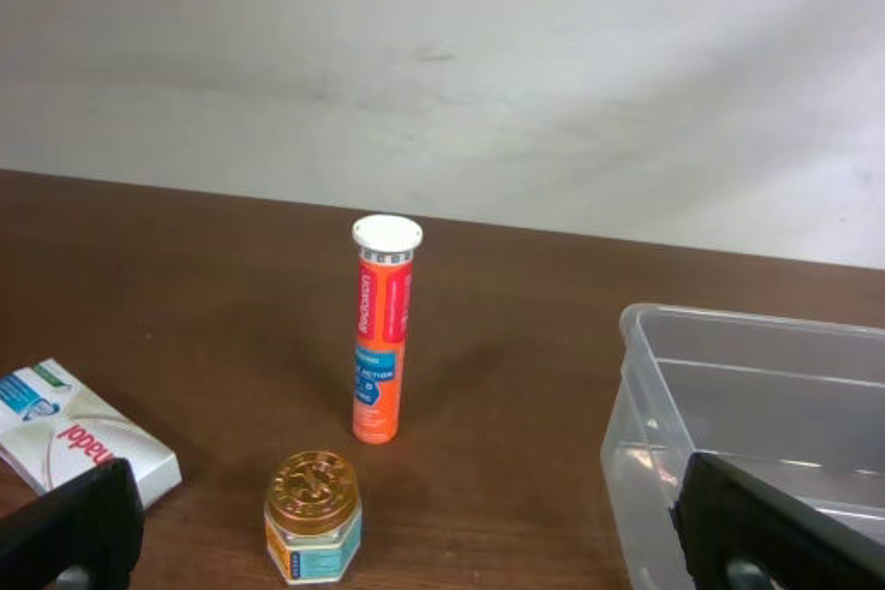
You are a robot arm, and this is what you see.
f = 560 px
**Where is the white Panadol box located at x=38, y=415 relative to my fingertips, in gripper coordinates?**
The fingertips will meet the white Panadol box located at x=38, y=415 after a gripper-frame move of 20.0 cm left, 11.7 cm down and 16.2 cm forward.

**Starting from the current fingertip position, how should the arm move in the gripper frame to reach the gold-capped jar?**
My fingers reach the gold-capped jar once I move 4.3 cm left, 11.2 cm down and 10.1 cm forward.

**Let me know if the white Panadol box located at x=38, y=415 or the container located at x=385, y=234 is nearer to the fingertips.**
Of the white Panadol box and the container located at x=385, y=234, the fingers are closer to the container.

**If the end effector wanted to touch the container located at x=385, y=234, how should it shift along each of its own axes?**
In the end effector's own frame, reaching the container located at x=385, y=234 takes a move of 1.5 cm left, 2.5 cm down and 19.0 cm forward.

